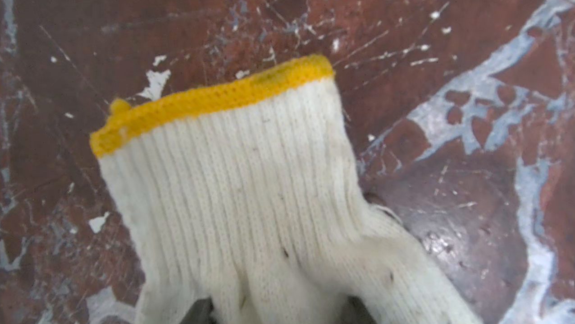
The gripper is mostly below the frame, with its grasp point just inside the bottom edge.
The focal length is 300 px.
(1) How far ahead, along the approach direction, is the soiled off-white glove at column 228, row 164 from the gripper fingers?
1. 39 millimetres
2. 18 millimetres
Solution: 2
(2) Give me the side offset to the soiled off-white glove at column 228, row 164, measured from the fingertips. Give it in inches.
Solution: left: 0.6 inches
